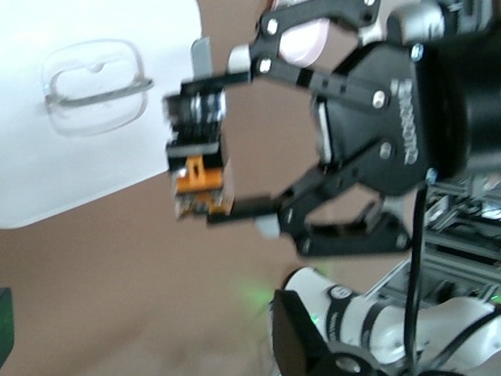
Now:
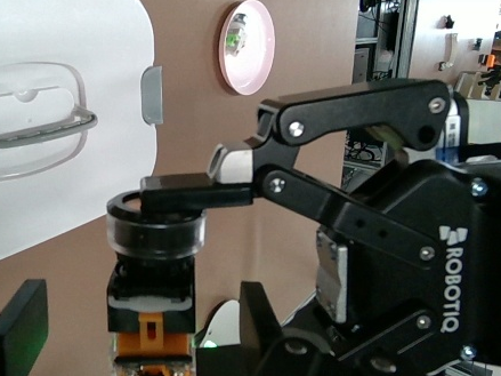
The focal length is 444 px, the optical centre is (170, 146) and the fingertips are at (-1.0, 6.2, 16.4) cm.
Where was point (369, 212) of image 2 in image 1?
[331, 75]
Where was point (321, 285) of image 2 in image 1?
[316, 146]
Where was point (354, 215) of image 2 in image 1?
[320, 79]
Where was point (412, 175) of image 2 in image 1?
[364, 50]
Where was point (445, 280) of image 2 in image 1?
[401, 125]
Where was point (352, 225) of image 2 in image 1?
[320, 85]
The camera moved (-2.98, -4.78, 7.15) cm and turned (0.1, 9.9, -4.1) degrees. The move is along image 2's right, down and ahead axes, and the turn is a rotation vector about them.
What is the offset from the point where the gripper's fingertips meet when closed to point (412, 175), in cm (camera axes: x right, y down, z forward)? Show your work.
Same point in image 1: (364, 50)
Lens distortion: small
With the camera's turn undone = (364, 50) rotated by (-0.1, -9.9, 4.1) degrees = (284, 67)
Shift in x = 284 − 412 = -128 px
Pixels from centre = 284 − 170 = 114 px
Depth = (focal length × move right − pixels from centre × move ahead) ÷ shift = (444 × (-2.98) − 114 × 7.15) ÷ (-128) = (-1323.12 − 815.1) ÷ (-128) = -2138.22 ÷ (-128) = 16.7 cm
Right of the camera = (x − centre x) × depth ÷ focal length = (412 − 170) × 16.7 ÷ 444 = 9.1 cm
Down from the camera = (y − centre y) × depth ÷ focal length = (175 − 146) × 16.7 ÷ 444 = 1.1 cm
Offset = (right, down, depth) − fingertips = (9.1, 1.1, 16.7) − (-1.0, 6.2, 16.4) = (10.1, -5.1, 0.3) cm
Between the fingers? no
